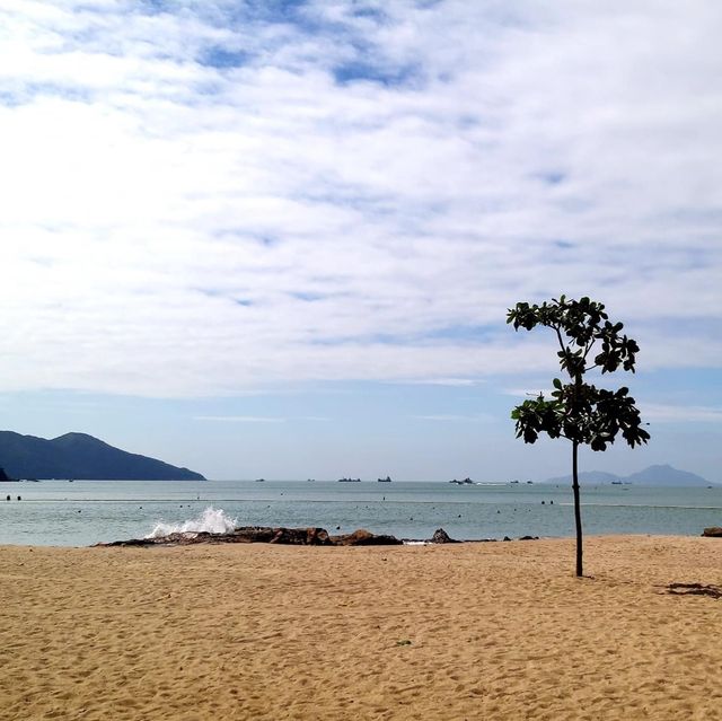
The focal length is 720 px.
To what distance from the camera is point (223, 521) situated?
4809 centimetres

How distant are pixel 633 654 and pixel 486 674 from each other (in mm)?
2370

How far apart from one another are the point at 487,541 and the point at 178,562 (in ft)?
64.6

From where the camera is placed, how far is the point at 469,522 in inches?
2643

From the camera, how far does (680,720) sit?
796cm

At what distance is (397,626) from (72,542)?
35578 millimetres

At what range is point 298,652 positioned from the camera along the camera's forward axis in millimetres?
11078

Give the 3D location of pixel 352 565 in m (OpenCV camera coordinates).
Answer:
(-0.26, 6.20, 21.88)

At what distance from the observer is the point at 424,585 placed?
1748 centimetres

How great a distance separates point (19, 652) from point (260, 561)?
40.5 feet

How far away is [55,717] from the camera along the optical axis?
8.43 m

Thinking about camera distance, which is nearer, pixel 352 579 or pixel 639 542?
pixel 352 579

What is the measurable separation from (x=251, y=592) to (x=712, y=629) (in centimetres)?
944

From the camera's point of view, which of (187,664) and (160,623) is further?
(160,623)

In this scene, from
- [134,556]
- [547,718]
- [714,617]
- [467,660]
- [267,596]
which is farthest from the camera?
[134,556]

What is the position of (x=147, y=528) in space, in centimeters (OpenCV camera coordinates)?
(-1707, 1342, 5781)

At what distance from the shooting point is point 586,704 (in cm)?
853

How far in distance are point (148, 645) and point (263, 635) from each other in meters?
1.86

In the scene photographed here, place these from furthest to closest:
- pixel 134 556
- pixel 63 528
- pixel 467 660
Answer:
1. pixel 63 528
2. pixel 134 556
3. pixel 467 660

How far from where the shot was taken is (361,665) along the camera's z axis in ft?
34.0

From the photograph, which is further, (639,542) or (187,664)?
(639,542)

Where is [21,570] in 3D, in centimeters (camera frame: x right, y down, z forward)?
(-933, 577, 1992)

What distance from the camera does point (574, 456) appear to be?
17.4 metres
